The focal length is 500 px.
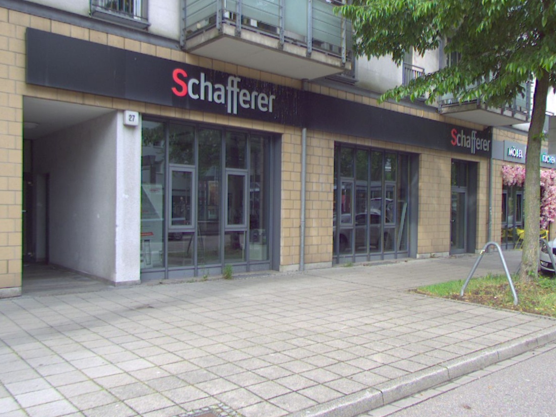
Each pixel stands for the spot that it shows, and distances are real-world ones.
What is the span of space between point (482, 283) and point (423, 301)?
2386 millimetres

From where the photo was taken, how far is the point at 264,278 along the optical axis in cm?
991

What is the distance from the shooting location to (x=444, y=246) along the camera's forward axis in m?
15.3

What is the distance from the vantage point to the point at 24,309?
22.2 feet

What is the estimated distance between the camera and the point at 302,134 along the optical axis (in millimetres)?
11395

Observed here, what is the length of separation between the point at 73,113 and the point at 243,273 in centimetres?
447

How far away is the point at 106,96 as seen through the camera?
851cm

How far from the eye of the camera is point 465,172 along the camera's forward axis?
18038mm

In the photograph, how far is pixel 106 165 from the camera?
9.05 metres

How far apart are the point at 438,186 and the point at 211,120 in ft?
26.6

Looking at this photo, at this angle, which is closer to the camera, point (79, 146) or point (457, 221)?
point (79, 146)

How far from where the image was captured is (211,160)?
1997 centimetres

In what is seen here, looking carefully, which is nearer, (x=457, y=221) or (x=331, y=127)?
(x=331, y=127)

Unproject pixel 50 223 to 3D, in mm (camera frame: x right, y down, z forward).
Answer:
(-5243, 326, 11579)

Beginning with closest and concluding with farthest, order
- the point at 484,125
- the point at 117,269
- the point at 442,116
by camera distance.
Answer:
the point at 117,269
the point at 442,116
the point at 484,125

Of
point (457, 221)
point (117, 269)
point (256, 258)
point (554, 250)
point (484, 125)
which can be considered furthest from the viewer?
point (457, 221)

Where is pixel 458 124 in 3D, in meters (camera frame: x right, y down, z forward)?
(5.53, -2.48, 15.52)

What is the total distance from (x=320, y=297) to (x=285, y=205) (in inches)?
134

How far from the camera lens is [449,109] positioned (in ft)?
49.1

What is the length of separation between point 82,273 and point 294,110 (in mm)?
5490

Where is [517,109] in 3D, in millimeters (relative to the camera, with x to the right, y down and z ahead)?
(7285, -2892, 15407)

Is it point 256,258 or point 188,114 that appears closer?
point 188,114

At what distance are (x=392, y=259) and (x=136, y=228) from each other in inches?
280
